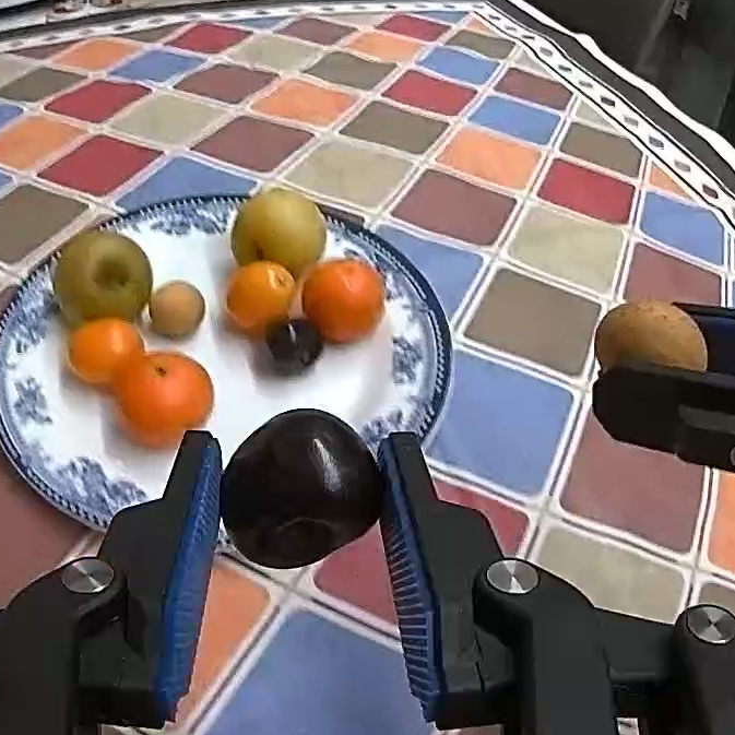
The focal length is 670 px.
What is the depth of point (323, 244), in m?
0.342
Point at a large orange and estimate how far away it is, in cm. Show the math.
Location: (163, 394)
Endpoints: (118, 409), (211, 387)
Apparent span = √((211 − 118)² + (409 − 387)²) = 96 px
True span ≈ 4.0 cm
Depth = focal length × true span / apparent span = 670 × 4.0 / 96 = 27.9 cm
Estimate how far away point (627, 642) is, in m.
0.068
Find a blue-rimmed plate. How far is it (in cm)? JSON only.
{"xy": [60, 434], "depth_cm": 27.2}
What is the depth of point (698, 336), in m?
0.132
